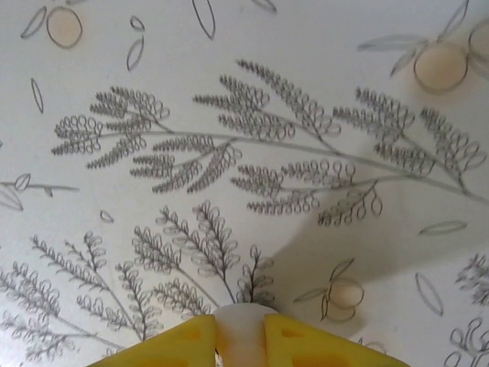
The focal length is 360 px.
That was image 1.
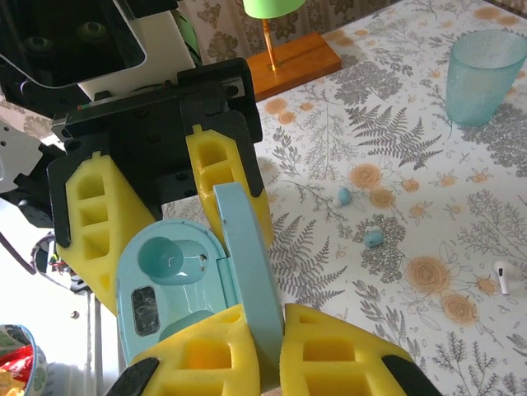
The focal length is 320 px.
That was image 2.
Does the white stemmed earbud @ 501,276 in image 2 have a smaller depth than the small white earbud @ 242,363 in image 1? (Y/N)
N.
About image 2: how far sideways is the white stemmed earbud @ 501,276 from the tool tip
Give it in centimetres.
Right: 23 centimeters.
